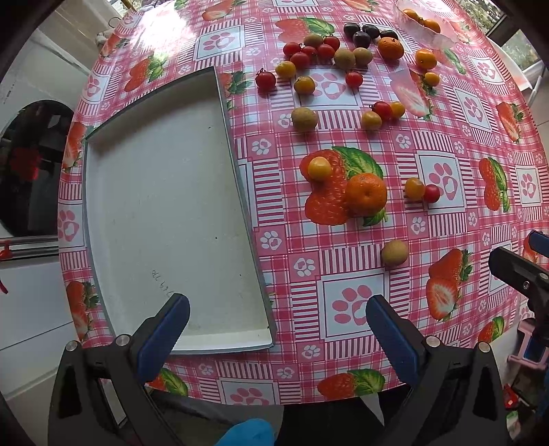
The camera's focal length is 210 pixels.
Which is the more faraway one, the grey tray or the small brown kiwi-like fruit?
the grey tray
